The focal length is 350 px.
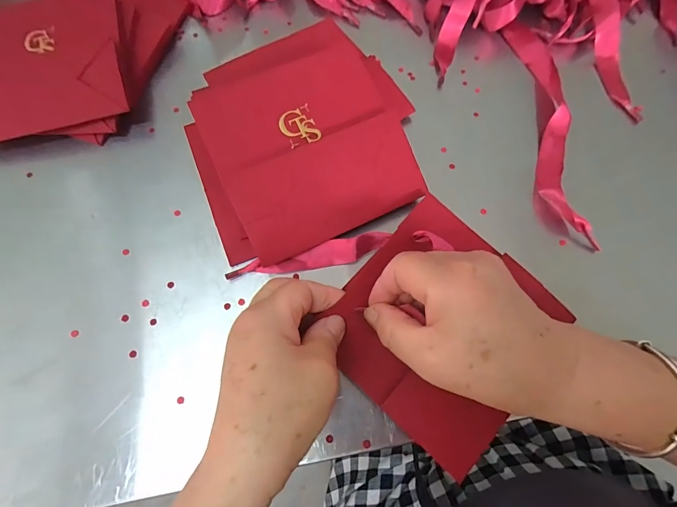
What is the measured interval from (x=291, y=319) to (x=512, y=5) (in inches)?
14.26

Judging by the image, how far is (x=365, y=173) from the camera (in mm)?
276

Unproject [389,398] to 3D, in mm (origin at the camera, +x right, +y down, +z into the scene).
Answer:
(34, 95, 230)

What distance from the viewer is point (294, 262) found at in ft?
0.884

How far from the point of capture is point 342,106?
0.901ft

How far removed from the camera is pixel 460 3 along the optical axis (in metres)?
0.331

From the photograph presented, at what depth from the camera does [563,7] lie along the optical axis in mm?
348

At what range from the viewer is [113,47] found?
0.989ft

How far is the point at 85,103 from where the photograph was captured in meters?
0.296

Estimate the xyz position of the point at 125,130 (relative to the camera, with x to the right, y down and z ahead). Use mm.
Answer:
(-190, -110, 313)

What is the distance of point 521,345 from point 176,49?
1.304 feet

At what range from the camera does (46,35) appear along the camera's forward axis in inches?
12.46

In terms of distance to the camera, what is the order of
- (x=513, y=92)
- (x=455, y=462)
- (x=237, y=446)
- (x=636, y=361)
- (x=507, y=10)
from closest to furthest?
(x=237, y=446)
(x=636, y=361)
(x=455, y=462)
(x=507, y=10)
(x=513, y=92)

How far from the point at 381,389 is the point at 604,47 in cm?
37.8

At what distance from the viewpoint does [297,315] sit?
199 millimetres

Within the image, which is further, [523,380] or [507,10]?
[507,10]

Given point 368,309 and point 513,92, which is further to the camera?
point 513,92

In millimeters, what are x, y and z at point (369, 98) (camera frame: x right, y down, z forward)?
(24, -122, 275)

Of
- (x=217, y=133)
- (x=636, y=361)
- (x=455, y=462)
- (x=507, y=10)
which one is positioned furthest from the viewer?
(x=507, y=10)

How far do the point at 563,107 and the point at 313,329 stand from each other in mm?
287

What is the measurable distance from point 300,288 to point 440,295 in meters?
0.081

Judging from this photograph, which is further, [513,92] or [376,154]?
[513,92]

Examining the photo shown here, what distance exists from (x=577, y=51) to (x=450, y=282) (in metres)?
0.344
